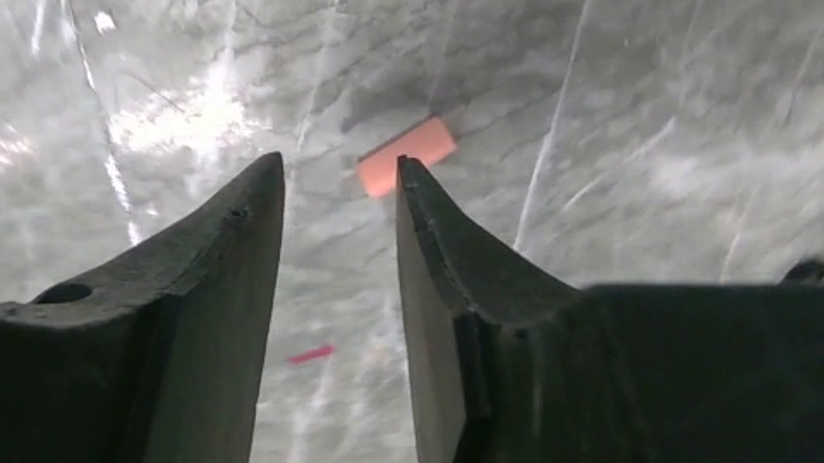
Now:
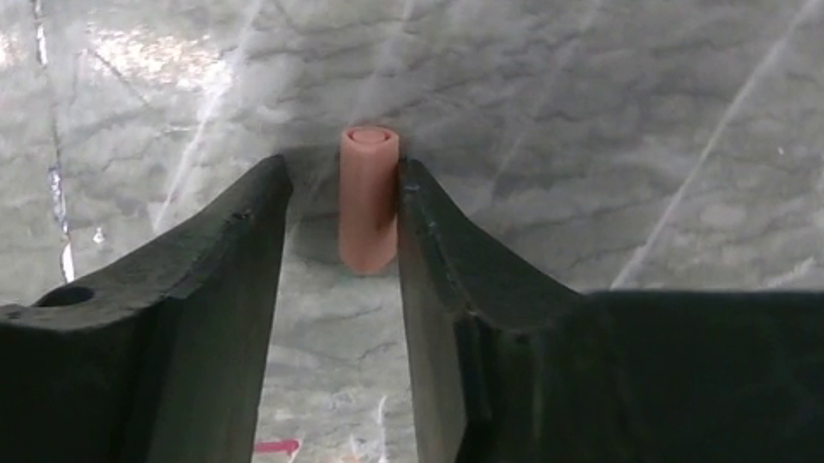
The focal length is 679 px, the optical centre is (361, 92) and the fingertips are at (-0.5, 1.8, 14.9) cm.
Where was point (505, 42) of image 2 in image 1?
[410, 4]
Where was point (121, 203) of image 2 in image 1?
[164, 180]
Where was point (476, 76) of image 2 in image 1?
[396, 33]
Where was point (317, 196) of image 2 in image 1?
[304, 144]
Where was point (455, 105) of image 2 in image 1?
[386, 57]
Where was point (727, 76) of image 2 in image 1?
out of view
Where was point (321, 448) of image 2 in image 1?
[352, 347]
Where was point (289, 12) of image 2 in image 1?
[256, 16]
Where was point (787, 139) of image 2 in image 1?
[627, 33]
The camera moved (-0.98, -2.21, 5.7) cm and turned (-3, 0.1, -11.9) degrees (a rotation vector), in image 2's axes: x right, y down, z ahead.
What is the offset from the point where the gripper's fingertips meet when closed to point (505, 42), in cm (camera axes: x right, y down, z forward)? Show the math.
In image 1: (410, 4)
Lens distortion: small
Without the rotation = (410, 4) rotated by (3, -0.1, 11.9) degrees = (430, -20)
Shift in x = 430 - 505 = -75 px
Pixels from centre = 430 - 361 = 69 px
Depth = (focal length × move right - pixels from centre × move ahead) / shift = (679 × (-0.98) - 69 × 5.7) / (-75) = (-665.42 - 393.3) / (-75) = -1058.72 / (-75) = 14.1 cm
Right of the camera = (x - centre x) × depth / focal length = (505 - 361) × 14.1 / 679 = 3.0 cm
Down from the camera = (y - centre y) × depth / focal length = (42 - 92) × 14.1 / 679 = -1.0 cm
From the fingertips = (right, down, depth) - fingertips = (3.0, -1.0, 14.1) - (-0.5, 1.8, 14.9) = (3.5, -2.8, -0.8) cm
Between the fingers? no
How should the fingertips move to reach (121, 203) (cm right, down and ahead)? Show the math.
In image 1: (164, 180)
Lens distortion: small
Without the rotation = (164, 180) rotated by (3, -0.1, 11.9) degrees = (153, 102)
Shift in y = 102 - 203 = -101 px
Pixels from centre = 102 - 92 = 10 px
Depth = (focal length × move down - pixels from centre × move ahead) / shift = (679 × (-2.21) - 10 × 5.7) / (-101) = (-1500.59 - 57) / (-101) = -1557.59 / (-101) = 15.4 cm
Right of the camera = (x - centre x) × depth / focal length = (121 - 361) × 15.4 / 679 = -5.4 cm
Down from the camera = (y - centre y) × depth / focal length = (203 - 92) × 15.4 / 679 = 2.5 cm
From the fingertips = (right, down, depth) - fingertips = (-5.4, 2.5, 15.4) - (-0.5, 1.8, 14.9) = (-4.9, 0.7, 0.5) cm
Between the fingers? maybe
